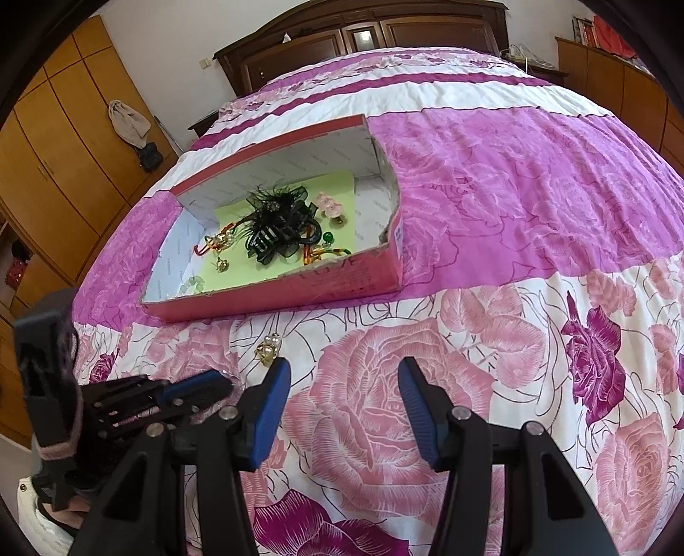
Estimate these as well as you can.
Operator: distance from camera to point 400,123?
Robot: 362 mm
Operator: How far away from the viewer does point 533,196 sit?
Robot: 212 mm
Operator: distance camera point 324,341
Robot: 188 mm
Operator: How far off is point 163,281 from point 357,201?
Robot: 249 mm
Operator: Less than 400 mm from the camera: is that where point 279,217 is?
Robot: yes
